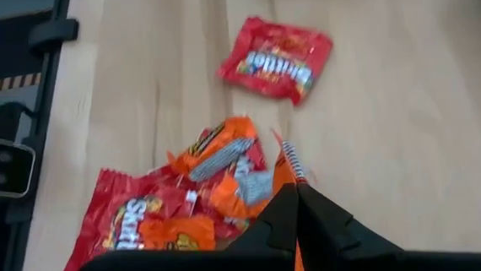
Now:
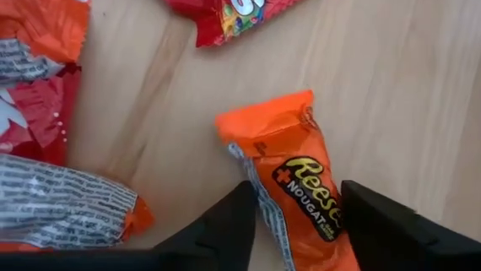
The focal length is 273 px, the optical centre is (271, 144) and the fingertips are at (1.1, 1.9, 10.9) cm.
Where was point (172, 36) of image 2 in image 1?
[282, 108]
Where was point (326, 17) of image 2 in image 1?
[342, 63]
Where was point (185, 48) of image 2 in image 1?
[289, 110]
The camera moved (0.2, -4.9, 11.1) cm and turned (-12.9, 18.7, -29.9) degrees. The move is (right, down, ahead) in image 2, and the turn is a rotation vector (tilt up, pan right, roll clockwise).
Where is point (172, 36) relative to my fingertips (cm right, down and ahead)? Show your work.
Same point in image 1: (282, 108)
Lens distortion: small
Without the rotation = (282, 108) rotated by (12.9, -18.7, 29.9) degrees = (228, 30)
Shift in x = 228 - 172 = 56 px
Pixels from centre = 228 - 271 = -43 px
Depth = (focal length · move right - pixels from centre · move ahead) / shift = (273 · 0.2 - (-43) · 11.1) / 56 = (54.6 - (-477.3)) / 56 = 531.9 / 56 = 9.5 cm
Right of the camera = (x - centre x) · depth / focal length = (172 - 271) · 9.5 / 273 = -3.4 cm
Down from the camera = (y - centre y) · depth / focal length = (36 - 144) · 9.5 / 273 = -3.8 cm
Offset = (right, down, depth) - fingertips = (-3.4, -3.8, 9.5) - (1.1, 1.9, 10.9) = (-4.5, -5.7, -1.4) cm
Is that point where the fingertips would close? no
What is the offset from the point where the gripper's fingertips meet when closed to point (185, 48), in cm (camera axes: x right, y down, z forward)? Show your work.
Same point in image 1: (289, 110)
Lens distortion: small
Without the rotation = (289, 110) rotated by (12.9, -18.7, 29.9) degrees = (233, 37)
Shift in x = 233 - 185 = 48 px
Pixels from centre = 233 - 271 = -38 px
Depth = (focal length · move right - pixels from centre · move ahead) / shift = (273 · 0.2 - (-38) · 11.1) / 48 = (54.6 - (-421.8)) / 48 = 476.4 / 48 = 9.9 cm
Right of the camera = (x - centre x) · depth / focal length = (185 - 271) · 9.9 / 273 = -3.1 cm
Down from the camera = (y - centre y) · depth / focal length = (48 - 144) · 9.9 / 273 = -3.5 cm
Offset = (right, down, depth) - fingertips = (-3.1, -3.5, 9.9) - (1.1, 1.9, 10.9) = (-4.2, -5.4, -1.0) cm
Is that point where the fingertips would close? no
